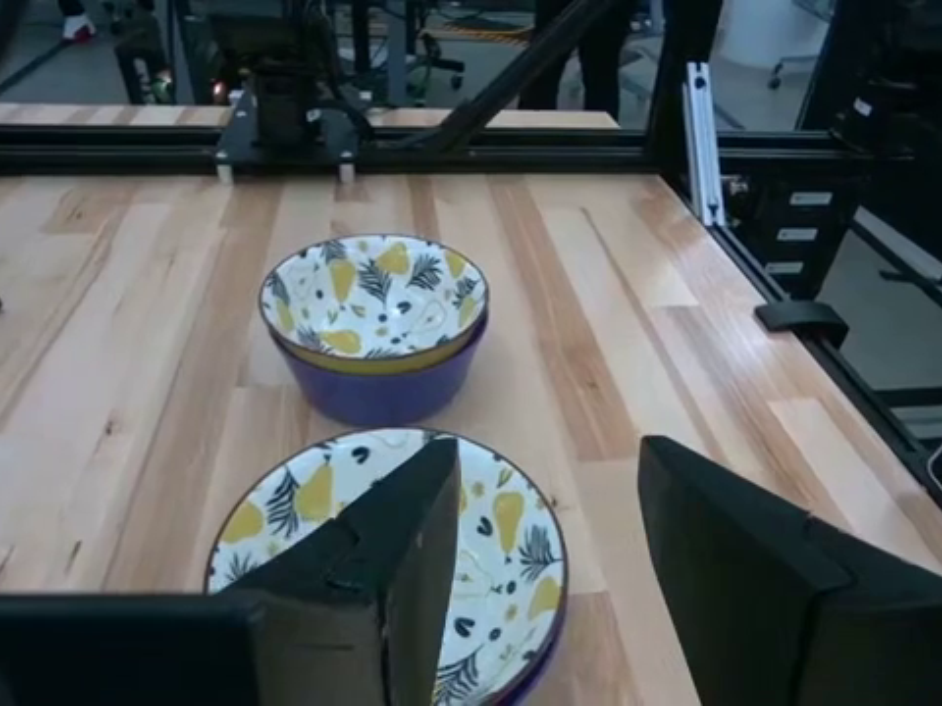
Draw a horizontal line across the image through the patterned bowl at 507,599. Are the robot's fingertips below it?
No.
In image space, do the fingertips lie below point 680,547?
No.
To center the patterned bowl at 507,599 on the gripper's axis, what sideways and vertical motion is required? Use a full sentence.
Aligning the claw with the patterned bowl at 507,599 in the gripper's own frame takes 0.007 metres left and 0.112 metres down.
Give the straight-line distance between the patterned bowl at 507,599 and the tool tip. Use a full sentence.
The patterned bowl at 507,599 is located 0.149 metres from the end effector's fingertips.
